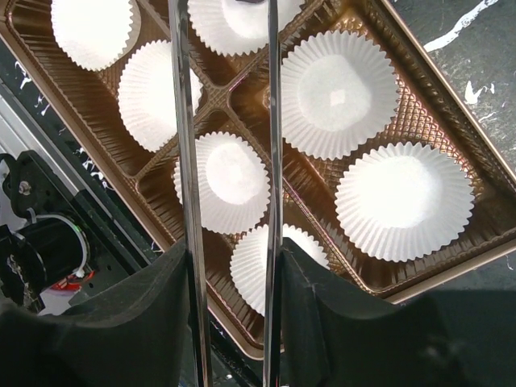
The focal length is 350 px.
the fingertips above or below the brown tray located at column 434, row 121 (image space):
below
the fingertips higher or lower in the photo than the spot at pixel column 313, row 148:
lower
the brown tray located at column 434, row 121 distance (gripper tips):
13.5cm
